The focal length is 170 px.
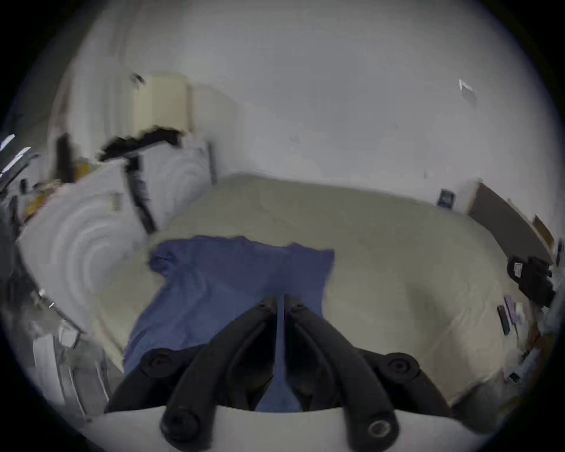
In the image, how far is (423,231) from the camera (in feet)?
1.98

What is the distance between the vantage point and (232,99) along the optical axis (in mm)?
871

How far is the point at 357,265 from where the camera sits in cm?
45.9

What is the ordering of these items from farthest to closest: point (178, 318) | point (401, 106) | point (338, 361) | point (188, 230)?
point (401, 106)
point (188, 230)
point (178, 318)
point (338, 361)

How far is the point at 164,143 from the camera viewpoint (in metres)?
0.63

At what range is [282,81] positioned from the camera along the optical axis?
76.5 cm

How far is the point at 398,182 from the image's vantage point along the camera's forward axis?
3.170 feet

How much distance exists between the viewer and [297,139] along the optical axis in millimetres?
965

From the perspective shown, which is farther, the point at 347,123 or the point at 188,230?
the point at 347,123

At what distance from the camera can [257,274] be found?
0.42 m

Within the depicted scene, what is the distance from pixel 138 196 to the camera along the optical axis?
0.58 m

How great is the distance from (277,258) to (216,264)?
17.6cm

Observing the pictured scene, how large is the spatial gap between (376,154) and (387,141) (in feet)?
0.39

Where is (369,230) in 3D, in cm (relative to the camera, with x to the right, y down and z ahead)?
(34.0, 1.6, 59.8)

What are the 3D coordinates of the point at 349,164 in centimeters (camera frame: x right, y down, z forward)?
(43.2, -40.3, 98.8)

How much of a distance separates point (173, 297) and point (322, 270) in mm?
406

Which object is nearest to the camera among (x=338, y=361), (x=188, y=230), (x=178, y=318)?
(x=338, y=361)

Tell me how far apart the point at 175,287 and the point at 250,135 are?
1.00 metres

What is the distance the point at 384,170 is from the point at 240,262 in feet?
3.45

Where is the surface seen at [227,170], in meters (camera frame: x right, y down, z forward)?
(-0.421, -0.424, 1.179)

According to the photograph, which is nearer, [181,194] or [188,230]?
[188,230]

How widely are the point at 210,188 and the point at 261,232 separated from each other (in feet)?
1.73

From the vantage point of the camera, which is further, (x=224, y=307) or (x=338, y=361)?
(x=224, y=307)
